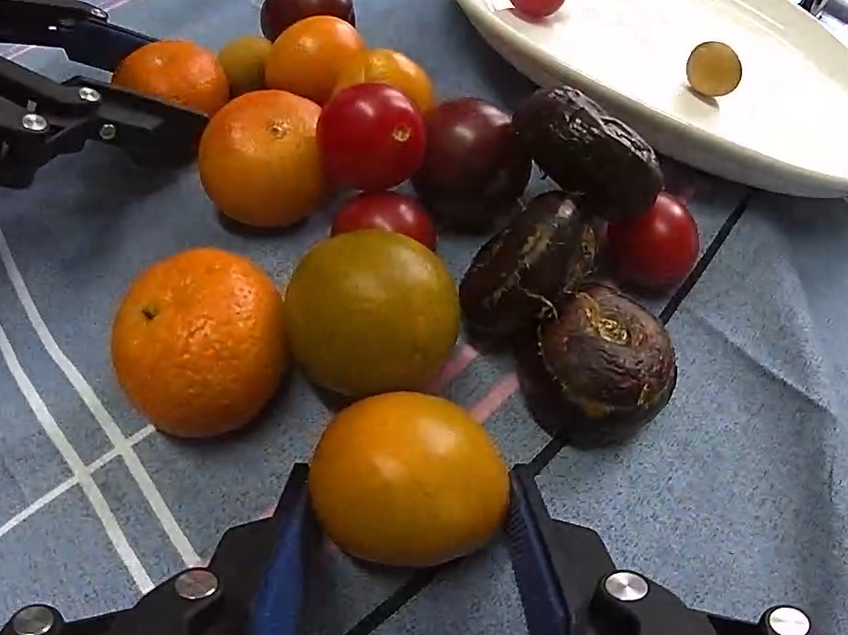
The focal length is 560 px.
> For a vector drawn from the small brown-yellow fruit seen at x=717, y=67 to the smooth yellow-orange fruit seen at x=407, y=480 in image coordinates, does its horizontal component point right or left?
left
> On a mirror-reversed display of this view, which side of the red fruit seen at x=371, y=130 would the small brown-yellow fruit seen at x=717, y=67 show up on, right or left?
left
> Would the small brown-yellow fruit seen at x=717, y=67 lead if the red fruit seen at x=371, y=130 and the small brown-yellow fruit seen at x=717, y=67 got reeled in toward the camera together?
no
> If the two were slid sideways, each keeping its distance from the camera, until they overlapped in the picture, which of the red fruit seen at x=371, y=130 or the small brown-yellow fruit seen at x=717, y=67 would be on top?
the red fruit
